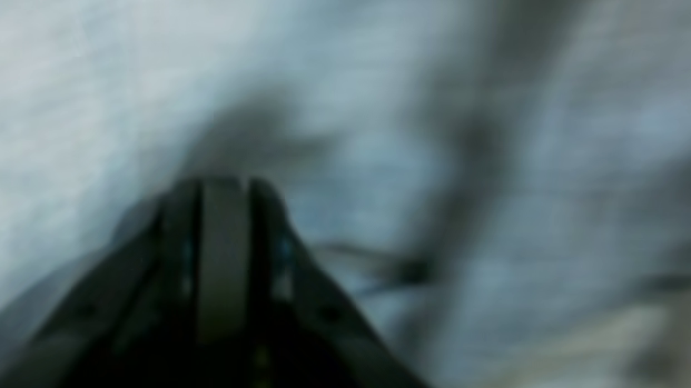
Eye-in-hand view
what's the real distance the spot at [108, 328] to the spot at [177, 294]
(Unit: m) Format: JSON
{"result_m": 0.014}
Could you estimate how much farther the spot at [631, 121] is from the camera than the spot at [108, 328] (m)? Format: JSON
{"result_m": 0.118}
From where this photo was taken, how far away is the spot at [177, 294] (m)? Format: JSON
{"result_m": 0.089}
Along the viewing direction, how far away is the spot at [129, 270] (m)? Format: JSON
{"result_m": 0.089}
What's the distance between the spot at [129, 270] and the spot at [631, 121] (m)? Format: JSON
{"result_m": 0.158}
